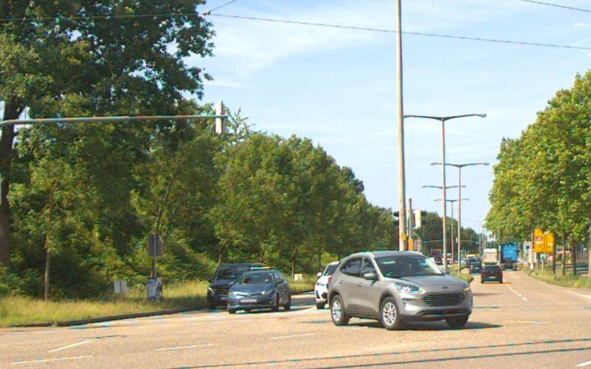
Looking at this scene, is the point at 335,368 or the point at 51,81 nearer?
the point at 335,368

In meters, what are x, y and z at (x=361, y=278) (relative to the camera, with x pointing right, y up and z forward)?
(1.48, -2.01, 25.73)

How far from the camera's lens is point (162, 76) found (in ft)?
178

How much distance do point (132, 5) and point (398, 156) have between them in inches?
932

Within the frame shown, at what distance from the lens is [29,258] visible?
5502cm

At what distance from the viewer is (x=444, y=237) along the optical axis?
6957 cm

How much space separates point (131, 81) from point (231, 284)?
39.5 feet

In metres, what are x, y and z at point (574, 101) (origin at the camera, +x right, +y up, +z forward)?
(17.70, 5.06, 72.36)

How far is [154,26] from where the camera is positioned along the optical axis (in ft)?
165

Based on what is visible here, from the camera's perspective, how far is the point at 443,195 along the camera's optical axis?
69811mm

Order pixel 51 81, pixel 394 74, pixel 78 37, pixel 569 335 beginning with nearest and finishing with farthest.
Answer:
pixel 569 335 < pixel 394 74 < pixel 51 81 < pixel 78 37

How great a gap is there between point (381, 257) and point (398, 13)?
1070cm

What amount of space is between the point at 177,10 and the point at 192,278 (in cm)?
2501

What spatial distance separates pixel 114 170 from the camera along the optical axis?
45.8m

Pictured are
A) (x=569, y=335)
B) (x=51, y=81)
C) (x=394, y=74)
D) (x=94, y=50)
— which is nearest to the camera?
(x=569, y=335)

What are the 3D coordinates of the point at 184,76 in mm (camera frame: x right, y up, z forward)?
(-4742, 4450, 51184)

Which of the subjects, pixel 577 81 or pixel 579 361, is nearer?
pixel 579 361

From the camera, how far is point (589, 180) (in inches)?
2712

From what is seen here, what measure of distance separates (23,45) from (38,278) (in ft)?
34.2

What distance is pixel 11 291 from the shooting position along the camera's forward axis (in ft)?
160

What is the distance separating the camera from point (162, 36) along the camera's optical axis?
49973 mm

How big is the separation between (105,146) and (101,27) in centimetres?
920

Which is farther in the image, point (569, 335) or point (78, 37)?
point (78, 37)
